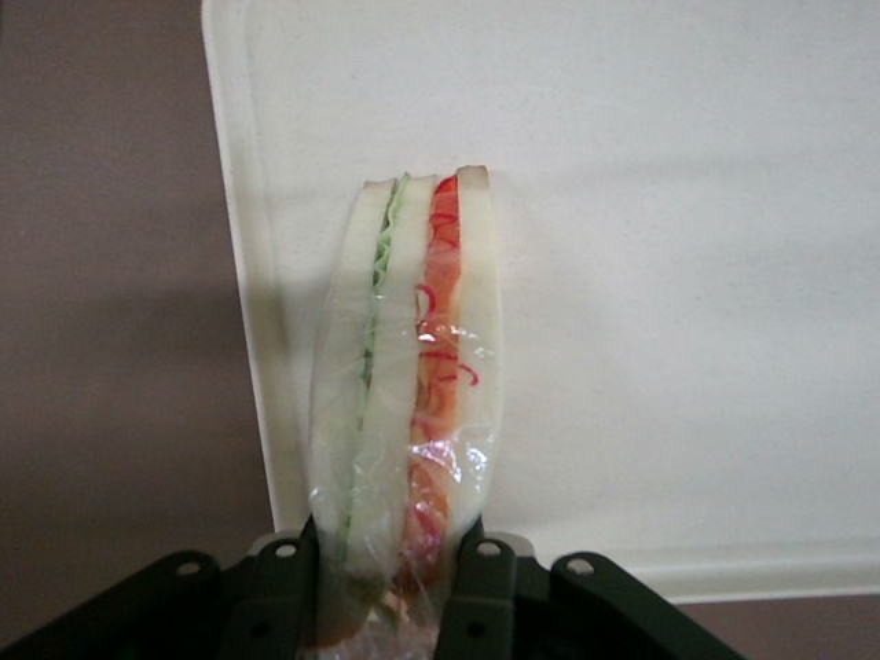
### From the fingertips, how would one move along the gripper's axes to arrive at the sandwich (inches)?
0.1 to the right, 1.7 up and 1.2 back

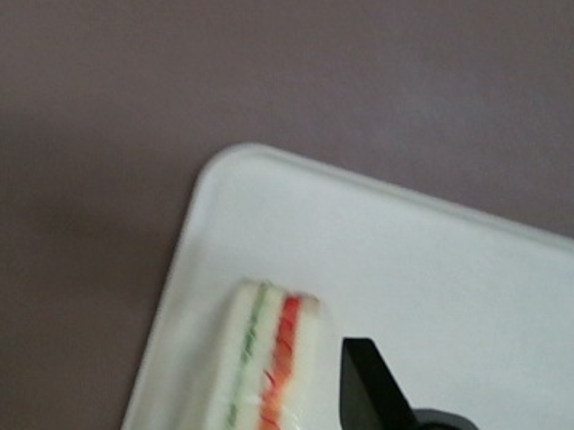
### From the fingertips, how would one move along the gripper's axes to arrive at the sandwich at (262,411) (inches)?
1.6 to the right, 4.3 down and 5.5 forward

